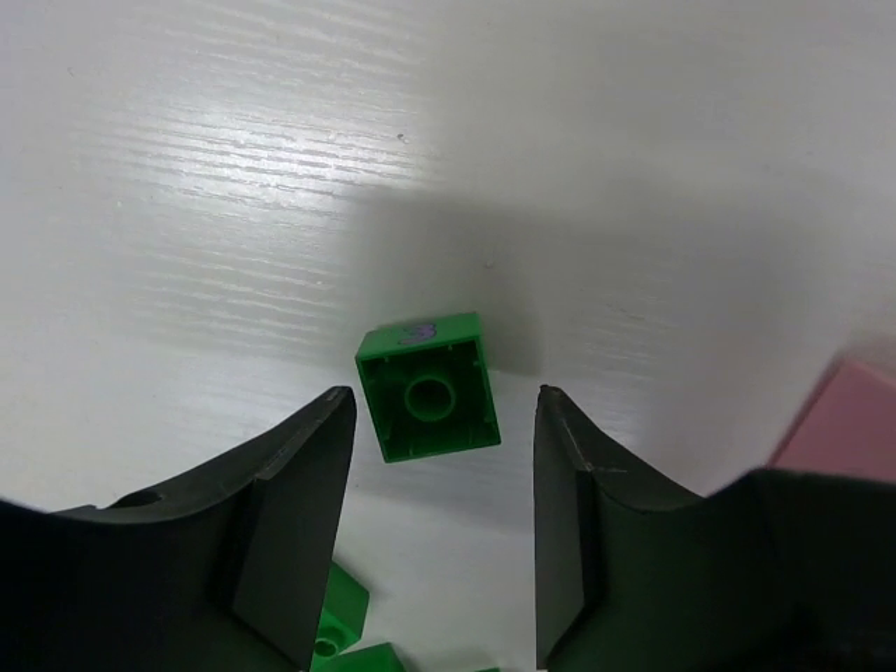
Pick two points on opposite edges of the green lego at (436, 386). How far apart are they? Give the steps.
Real size ≈ 3.1 cm
Endpoints: (367, 399), (488, 377)
Apparent size = sqrt((488 - 367)^2 + (399 - 377)^2) = 123 px
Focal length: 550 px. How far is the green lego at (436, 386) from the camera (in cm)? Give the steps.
Depth = focal length * real size / apparent size = 550 * 3.1 / 123 = 13.9 cm
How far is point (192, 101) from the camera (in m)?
0.137
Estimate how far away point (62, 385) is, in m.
0.166
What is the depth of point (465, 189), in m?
0.143
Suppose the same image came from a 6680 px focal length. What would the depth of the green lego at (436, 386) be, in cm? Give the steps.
Depth = focal length * real size / apparent size = 6680 * 3.1 / 123 = 168.4 cm
